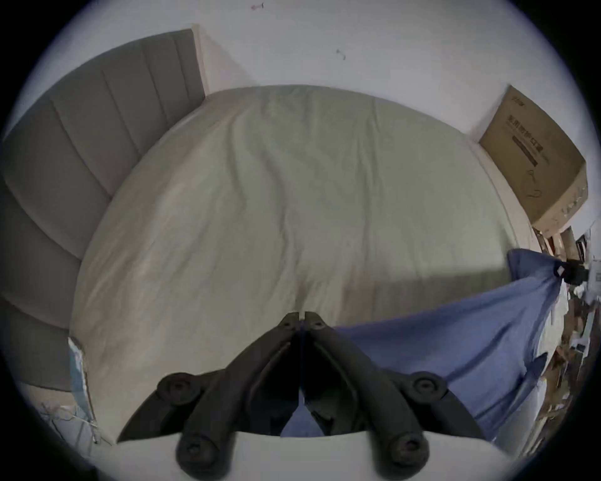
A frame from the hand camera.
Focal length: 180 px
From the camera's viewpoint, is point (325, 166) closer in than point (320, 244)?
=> No.
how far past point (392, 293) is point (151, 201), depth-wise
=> 0.051 m.
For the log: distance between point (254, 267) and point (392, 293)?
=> 0.175 m.
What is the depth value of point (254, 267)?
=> 0.207 m.
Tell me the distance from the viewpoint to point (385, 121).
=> 0.422 m.
